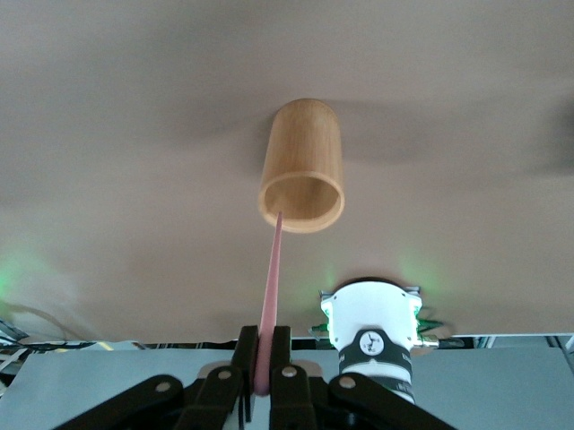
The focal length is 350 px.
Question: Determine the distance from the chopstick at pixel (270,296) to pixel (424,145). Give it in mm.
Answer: 315 millimeters.

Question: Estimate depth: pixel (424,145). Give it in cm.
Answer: 41.6 centimeters.

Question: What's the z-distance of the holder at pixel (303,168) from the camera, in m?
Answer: 0.304 meters.

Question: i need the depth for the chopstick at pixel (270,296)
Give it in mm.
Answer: 185 millimeters.

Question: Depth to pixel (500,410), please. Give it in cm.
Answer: 110.2 centimeters.

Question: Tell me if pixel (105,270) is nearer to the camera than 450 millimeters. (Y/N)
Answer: N.

